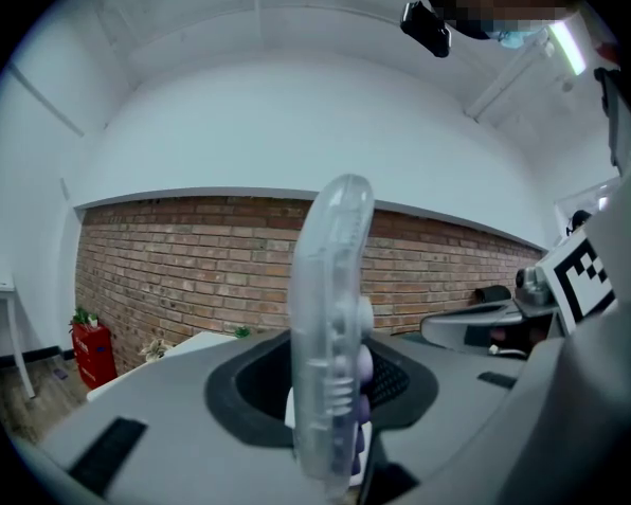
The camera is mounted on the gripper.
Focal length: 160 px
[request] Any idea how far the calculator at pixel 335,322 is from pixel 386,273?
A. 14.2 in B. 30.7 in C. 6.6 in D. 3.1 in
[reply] B
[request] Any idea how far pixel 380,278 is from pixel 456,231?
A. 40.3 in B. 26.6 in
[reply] B
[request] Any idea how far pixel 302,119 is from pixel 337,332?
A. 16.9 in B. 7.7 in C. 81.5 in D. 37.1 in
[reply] D
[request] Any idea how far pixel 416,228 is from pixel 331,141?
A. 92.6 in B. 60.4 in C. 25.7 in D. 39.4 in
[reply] C
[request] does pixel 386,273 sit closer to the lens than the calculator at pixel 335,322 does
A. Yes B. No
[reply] B
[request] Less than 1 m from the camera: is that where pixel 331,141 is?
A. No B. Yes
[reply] B
